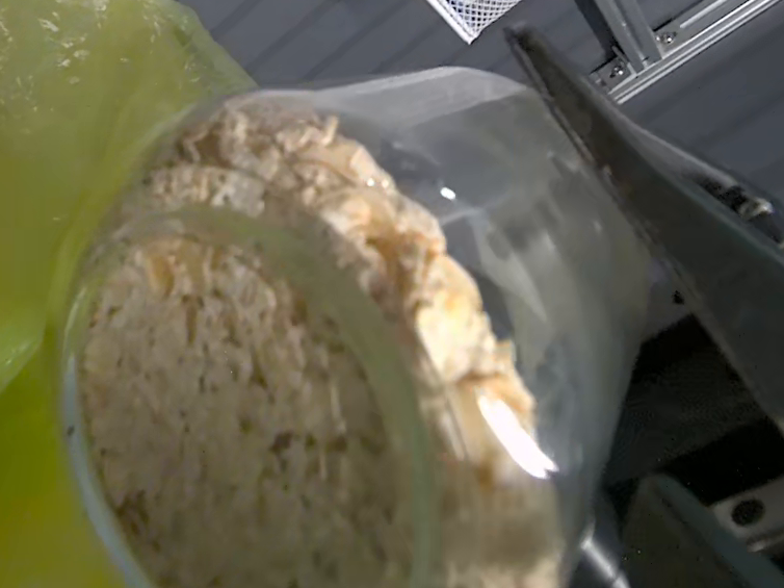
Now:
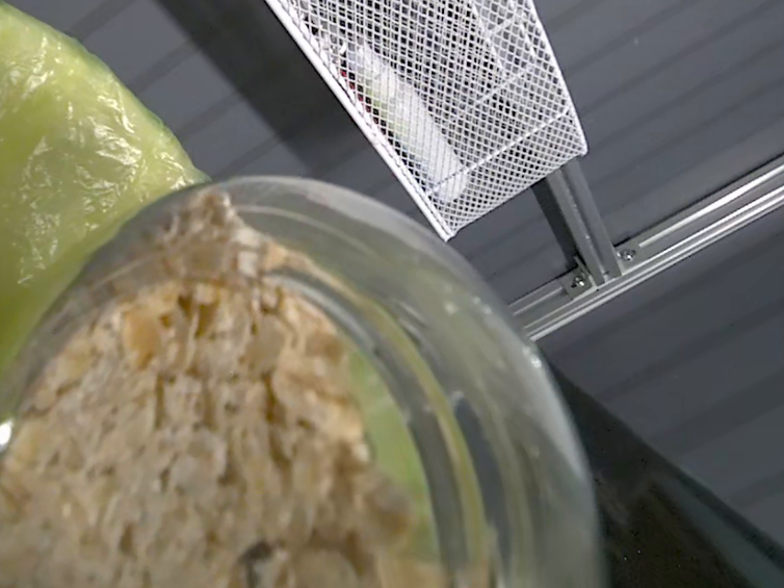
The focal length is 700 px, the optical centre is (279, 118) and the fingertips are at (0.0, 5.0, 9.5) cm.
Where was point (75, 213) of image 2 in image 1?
[50, 71]
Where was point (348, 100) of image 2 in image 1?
out of view
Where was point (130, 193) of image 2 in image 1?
[104, 39]
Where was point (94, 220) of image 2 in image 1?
[72, 73]
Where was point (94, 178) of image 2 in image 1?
[62, 30]
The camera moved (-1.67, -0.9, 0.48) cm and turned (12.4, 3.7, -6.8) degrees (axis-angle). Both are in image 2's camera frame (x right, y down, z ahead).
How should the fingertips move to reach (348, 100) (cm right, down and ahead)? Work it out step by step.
In image 1: out of view, so can't triangulate
Depth ≈ 35.6 cm
Right of the camera = (x − centre x) × depth / focal length = (348 − 279) × 35.6 / 700 = 3.5 cm
Down from the camera = (y − centre y) × depth / focal length = (100 − 118) × 35.6 / 700 = -0.9 cm
From the fingertips = (right, down, depth) − fingertips = (3.5, -0.9, 35.6) − (0.0, 5.0, 9.5) = (3.5, -5.9, 26.1) cm
Between the fingers? no
